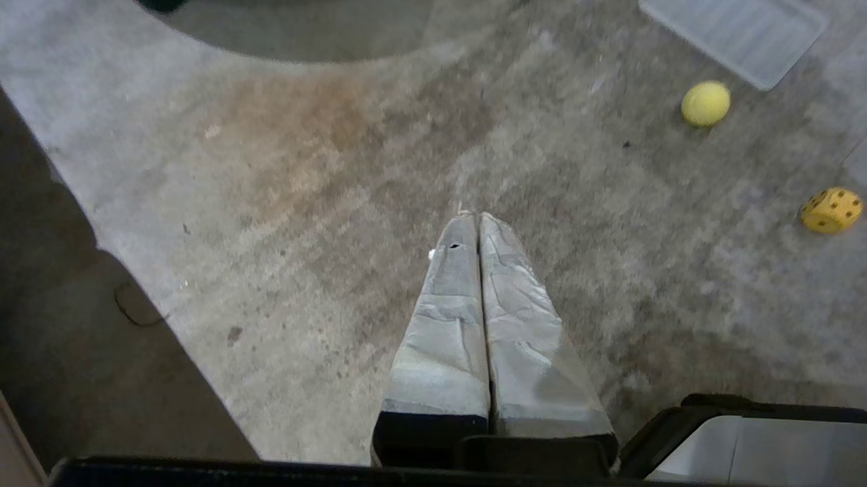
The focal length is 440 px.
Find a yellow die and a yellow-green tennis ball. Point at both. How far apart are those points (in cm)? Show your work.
Yellow die: at (832, 208), depth ≈ 62.5 cm
Yellow-green tennis ball: at (706, 103), depth ≈ 66.9 cm
Difference across the image ≈ 22.6 cm
Depth difference = 66.9 - 62.5 = 4.4 cm
Total distance = √(difference across the image² + depth difference²) = √(22.6² + 4.4²) = 23.0 cm
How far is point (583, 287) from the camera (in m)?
0.66
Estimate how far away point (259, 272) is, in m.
0.68
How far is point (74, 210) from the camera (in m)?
0.71
